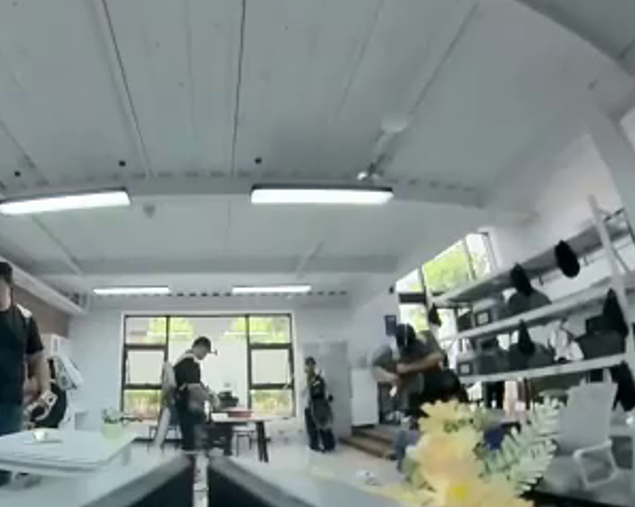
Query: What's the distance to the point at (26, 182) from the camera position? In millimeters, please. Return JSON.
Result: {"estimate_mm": 2287}
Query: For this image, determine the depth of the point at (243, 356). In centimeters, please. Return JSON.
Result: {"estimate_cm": 527.0}
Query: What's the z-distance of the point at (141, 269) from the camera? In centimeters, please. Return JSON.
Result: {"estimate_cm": 426.4}
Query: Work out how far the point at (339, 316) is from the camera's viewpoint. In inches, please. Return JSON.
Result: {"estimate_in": 239.5}
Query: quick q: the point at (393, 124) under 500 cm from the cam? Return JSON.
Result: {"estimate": true}
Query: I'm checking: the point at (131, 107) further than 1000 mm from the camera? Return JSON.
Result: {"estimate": true}
